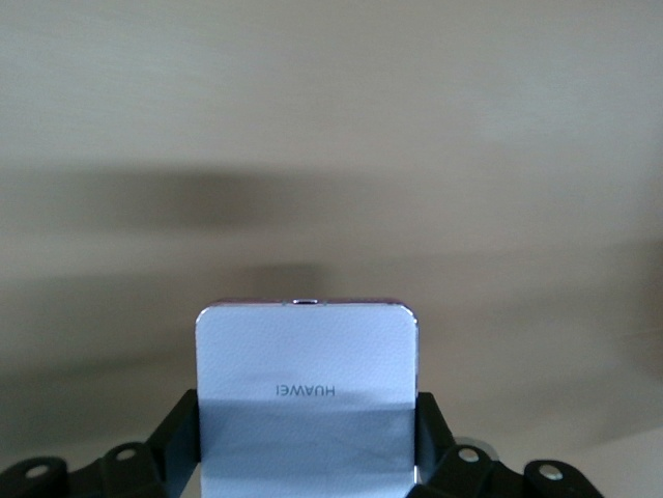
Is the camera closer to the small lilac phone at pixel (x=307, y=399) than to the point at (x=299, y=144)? Yes
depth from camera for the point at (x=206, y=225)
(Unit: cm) 20.5
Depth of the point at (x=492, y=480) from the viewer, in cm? 10.2
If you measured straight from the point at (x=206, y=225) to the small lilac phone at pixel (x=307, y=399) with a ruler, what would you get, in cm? 11.2
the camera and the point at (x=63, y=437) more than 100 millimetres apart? Yes
